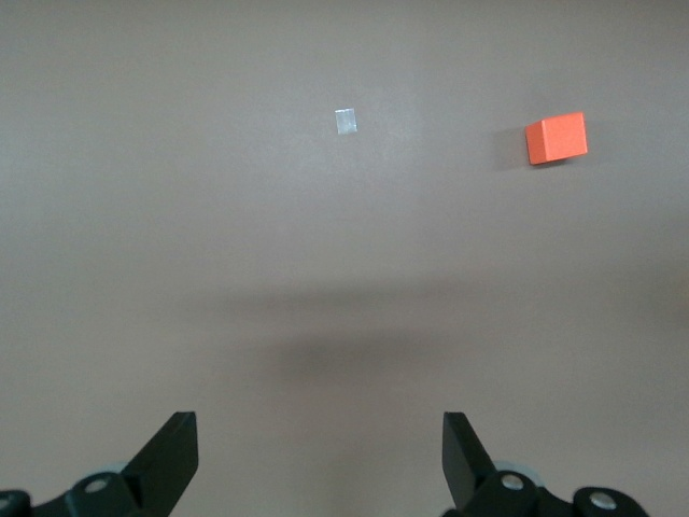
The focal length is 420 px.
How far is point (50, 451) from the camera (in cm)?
59.5
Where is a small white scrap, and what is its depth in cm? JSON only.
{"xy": [346, 117], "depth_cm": 52.7}
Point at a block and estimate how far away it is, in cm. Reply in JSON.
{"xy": [553, 137], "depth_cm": 49.0}
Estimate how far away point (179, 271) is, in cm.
55.6
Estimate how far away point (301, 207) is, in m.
0.544
